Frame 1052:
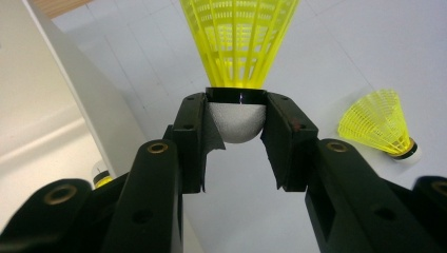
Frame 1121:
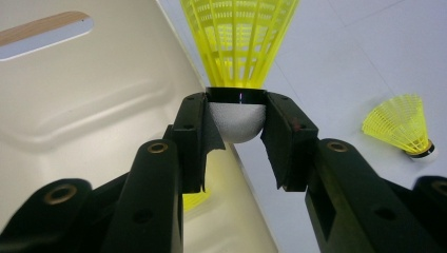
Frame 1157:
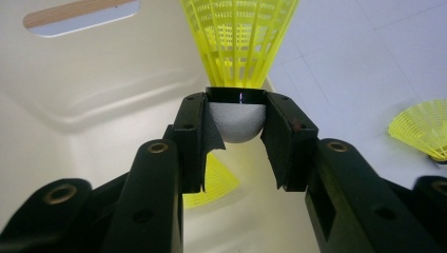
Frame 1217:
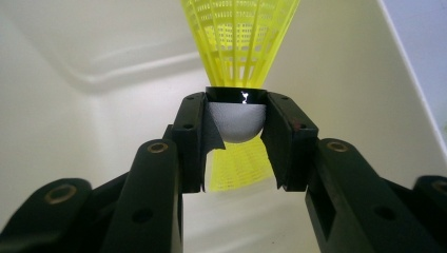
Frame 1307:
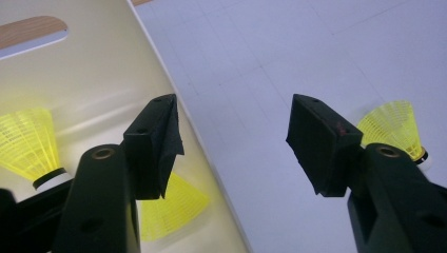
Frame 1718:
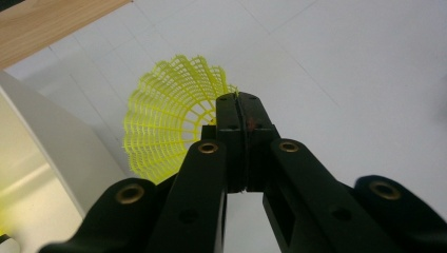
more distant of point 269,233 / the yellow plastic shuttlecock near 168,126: point 269,233
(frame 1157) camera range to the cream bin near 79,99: 25 cm
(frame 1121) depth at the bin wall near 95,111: 26 cm
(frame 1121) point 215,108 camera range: 11 cm
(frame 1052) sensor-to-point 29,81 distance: 20 cm
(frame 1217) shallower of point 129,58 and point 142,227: point 142,227
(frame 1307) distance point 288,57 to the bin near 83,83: 24 cm
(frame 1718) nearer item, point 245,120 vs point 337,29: point 245,120
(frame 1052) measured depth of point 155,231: 5 cm
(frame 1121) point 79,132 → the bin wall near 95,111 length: 3 cm
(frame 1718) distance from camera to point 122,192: 6 cm
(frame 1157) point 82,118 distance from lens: 25 cm
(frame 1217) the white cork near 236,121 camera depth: 10 cm
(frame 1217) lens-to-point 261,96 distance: 11 cm
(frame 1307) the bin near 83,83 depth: 23 cm
